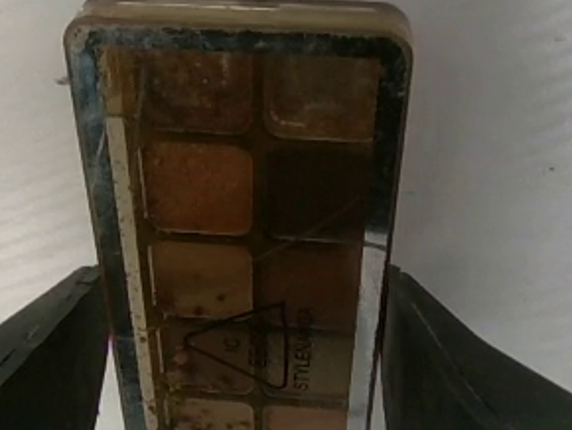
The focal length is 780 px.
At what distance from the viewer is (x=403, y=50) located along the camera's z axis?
0.118 metres

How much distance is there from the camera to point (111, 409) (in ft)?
0.644

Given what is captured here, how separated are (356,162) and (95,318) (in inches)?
2.07

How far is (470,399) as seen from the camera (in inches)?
3.38

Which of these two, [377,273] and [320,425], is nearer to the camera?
[377,273]

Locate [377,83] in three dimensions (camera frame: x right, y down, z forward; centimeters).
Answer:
(1.4, -2.1, 12.1)

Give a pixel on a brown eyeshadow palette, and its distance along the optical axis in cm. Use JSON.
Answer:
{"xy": [251, 251], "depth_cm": 14.0}

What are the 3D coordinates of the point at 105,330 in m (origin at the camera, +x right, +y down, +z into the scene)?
(-0.033, 0.021, 0.142)

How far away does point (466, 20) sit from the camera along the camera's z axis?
137mm

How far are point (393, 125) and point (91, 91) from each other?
0.050 metres

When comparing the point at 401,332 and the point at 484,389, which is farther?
the point at 401,332

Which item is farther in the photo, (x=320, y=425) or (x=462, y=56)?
(x=320, y=425)

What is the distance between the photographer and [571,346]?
16.4 cm

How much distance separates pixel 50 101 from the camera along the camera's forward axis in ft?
0.522

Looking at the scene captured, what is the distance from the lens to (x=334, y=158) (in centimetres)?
12.9

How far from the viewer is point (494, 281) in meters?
0.161

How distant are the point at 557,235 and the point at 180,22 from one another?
8.5 cm

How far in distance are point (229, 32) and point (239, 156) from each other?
2.2 centimetres
